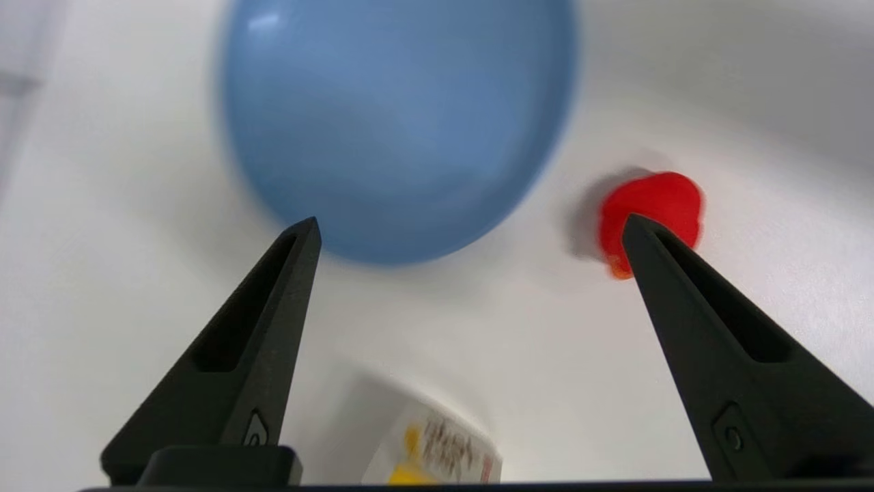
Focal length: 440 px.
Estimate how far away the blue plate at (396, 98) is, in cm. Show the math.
True size ~ 18.3 cm
Opposite edges: (229, 131), (560, 131)
Apparent size = 560 - 229 = 331 px
Distance = focal length * true size / apparent size = 440 * 18.3 / 331 = 24.3 cm
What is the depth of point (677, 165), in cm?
21.6
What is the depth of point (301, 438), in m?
0.28
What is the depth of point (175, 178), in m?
0.30
